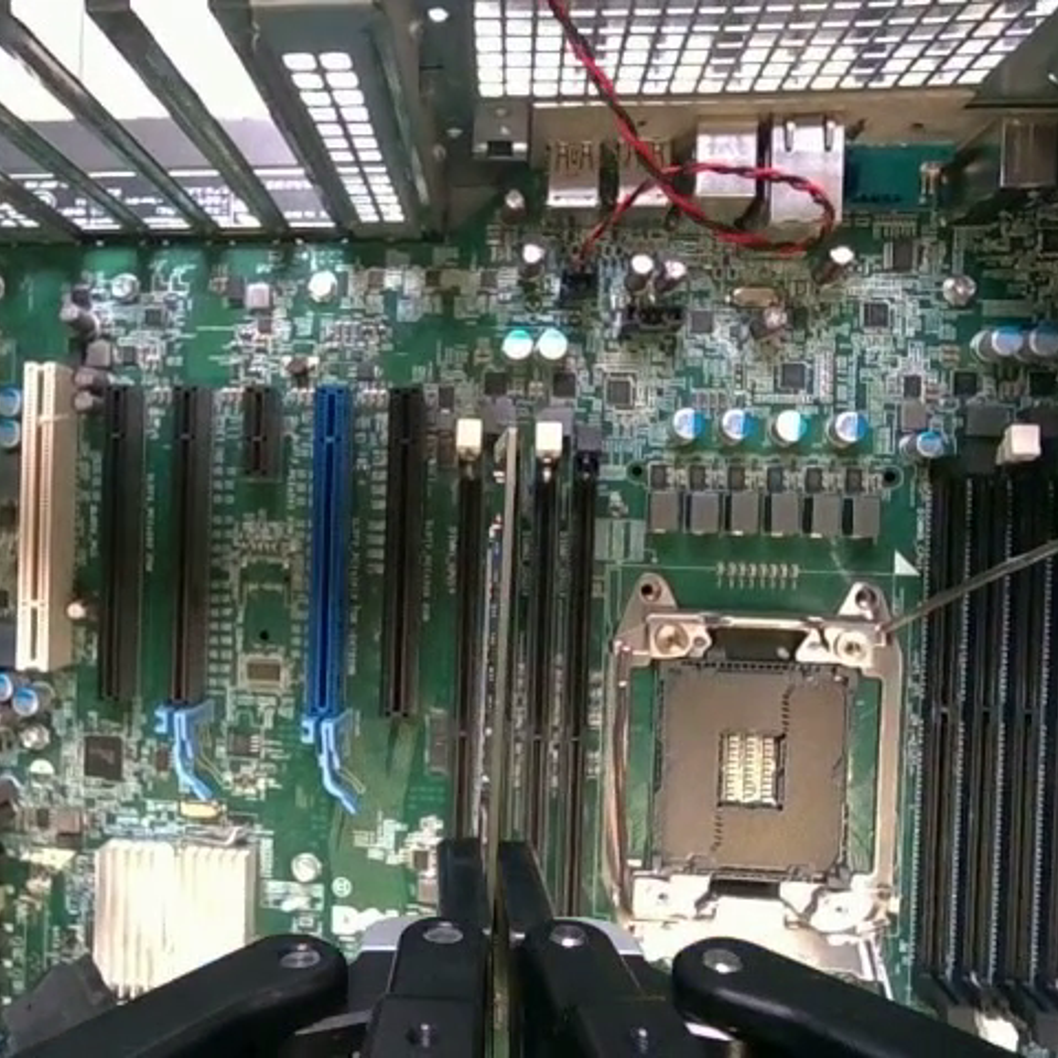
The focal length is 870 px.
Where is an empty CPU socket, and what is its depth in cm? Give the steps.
Position in the image: (752, 761)
Endpoints: (747, 876), (755, 666)
Span in the image = sqrt((755 - 747)^2 + (876 - 666)^2) = 210 px
Actual span ≈ 5.7 cm
Depth = focal length * actual span / span in the image = 870 * 5.7 / 210 = 23.6 cm
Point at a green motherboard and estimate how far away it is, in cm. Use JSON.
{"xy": [243, 598], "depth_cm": 25.0}
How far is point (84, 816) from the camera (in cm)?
25.5
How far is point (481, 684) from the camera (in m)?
0.240
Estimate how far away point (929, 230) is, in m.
0.229
